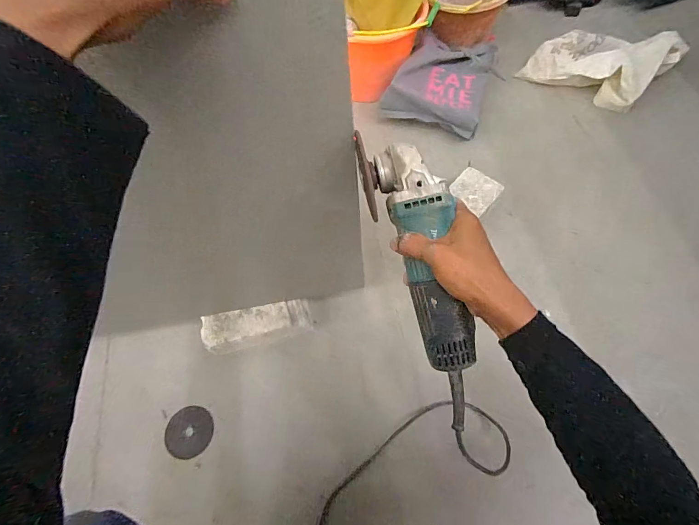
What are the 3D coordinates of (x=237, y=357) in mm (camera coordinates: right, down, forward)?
(-221, 188, 732)

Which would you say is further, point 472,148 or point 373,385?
point 472,148

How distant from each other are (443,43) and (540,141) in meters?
0.360

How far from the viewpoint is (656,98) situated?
92.4 centimetres

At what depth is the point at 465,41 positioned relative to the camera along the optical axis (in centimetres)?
92.3

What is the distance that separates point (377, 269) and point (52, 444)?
0.594 meters

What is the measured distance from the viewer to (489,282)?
0.339 m

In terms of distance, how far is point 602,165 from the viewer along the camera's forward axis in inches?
34.76

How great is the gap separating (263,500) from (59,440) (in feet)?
1.646

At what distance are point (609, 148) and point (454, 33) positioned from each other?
498mm

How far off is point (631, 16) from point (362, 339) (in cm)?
129.5

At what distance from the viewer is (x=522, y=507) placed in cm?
60.9

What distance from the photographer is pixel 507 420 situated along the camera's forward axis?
0.671 m

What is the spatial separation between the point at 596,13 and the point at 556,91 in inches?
15.11

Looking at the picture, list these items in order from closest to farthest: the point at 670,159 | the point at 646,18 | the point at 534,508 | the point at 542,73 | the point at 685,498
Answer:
the point at 685,498 → the point at 534,508 → the point at 670,159 → the point at 542,73 → the point at 646,18

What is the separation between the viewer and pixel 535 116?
38.39 inches

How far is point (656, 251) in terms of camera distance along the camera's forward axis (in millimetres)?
757

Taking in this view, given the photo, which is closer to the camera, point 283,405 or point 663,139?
point 283,405

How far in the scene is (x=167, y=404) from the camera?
2.326 feet

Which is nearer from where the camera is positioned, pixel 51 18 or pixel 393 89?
pixel 51 18

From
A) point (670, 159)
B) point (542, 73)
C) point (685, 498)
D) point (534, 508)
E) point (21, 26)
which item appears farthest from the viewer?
point (542, 73)

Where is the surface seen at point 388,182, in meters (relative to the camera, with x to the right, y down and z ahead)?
(0.041, -0.084, 0.381)

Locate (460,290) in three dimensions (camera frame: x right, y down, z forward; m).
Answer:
(0.107, 0.026, 0.343)
